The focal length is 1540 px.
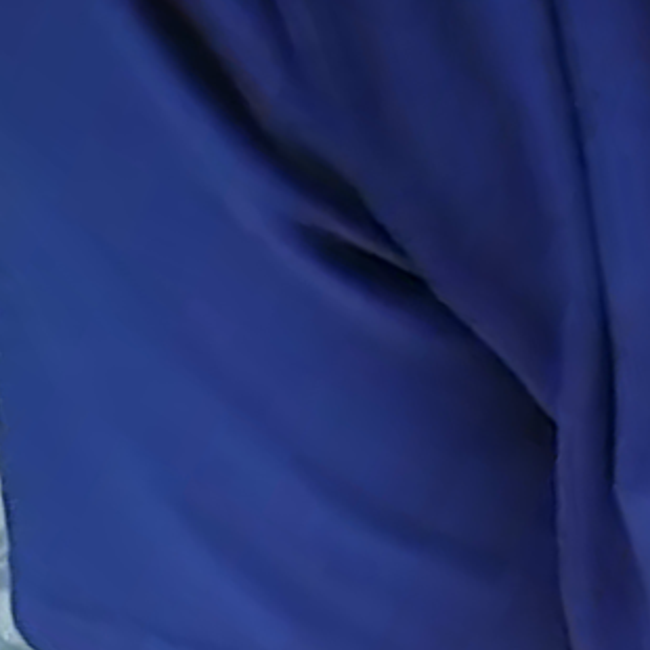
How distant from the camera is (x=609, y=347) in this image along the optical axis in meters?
0.231

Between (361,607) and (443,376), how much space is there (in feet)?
0.201

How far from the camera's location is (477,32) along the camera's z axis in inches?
8.12

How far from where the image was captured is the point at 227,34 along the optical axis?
0.693 ft

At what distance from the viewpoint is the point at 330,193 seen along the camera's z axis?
227 millimetres

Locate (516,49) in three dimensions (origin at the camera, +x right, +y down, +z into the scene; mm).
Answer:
(24, -35, 207)

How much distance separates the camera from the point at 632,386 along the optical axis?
9.23 inches

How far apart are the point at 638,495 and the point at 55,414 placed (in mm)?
103

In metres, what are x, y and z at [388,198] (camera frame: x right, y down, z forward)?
(0.009, -0.018, 0.225)

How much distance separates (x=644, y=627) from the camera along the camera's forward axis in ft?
0.885

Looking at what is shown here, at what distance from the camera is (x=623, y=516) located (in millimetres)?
251

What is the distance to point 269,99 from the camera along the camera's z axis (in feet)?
0.712

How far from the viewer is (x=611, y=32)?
0.204 m

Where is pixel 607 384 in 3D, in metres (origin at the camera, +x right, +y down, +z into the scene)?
(0.042, 0.009, 0.237)
